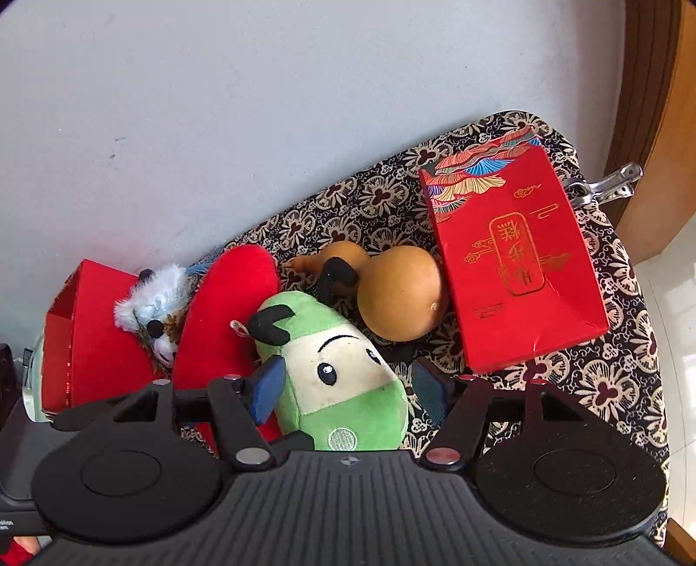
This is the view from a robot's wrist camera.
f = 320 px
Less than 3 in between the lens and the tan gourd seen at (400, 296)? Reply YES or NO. NO
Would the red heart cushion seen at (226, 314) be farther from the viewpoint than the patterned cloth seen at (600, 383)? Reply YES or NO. YES
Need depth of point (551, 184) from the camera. Approximately 16.4 cm
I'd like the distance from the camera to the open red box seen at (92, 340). Approximately 27.3 cm
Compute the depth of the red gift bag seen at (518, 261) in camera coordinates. Approximately 16.7 cm
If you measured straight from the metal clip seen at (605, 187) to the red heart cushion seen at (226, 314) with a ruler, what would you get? Approximately 31.9 cm
